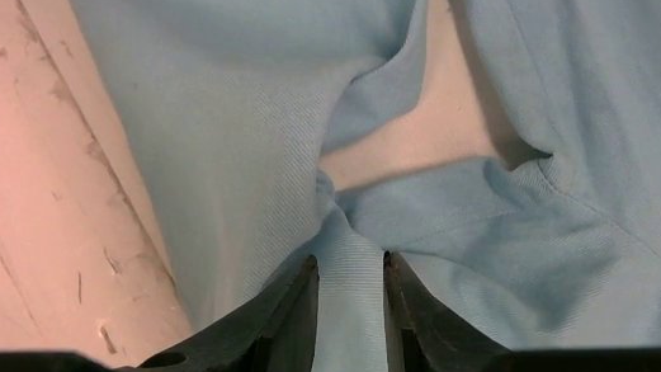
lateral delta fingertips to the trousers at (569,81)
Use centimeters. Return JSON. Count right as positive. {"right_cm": 10.4}
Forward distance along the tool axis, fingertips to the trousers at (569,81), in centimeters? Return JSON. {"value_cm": 11.8}
